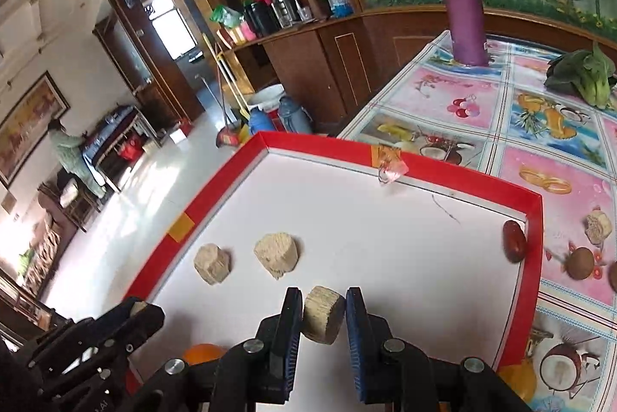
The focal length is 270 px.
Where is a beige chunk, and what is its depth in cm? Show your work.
Pixel: (275, 250)
Endpoints: (266, 235), (290, 271)
Size in the image = √((290 − 266)² + (271 − 235)²) = 43 px
Physical size ≈ 3.0 cm
Distance from the camera = focal length × physical size / size in the image = 270 × 3.0 / 43 = 18.8 cm
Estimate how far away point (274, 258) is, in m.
0.170
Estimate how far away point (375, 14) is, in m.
0.962
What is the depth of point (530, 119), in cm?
21.3
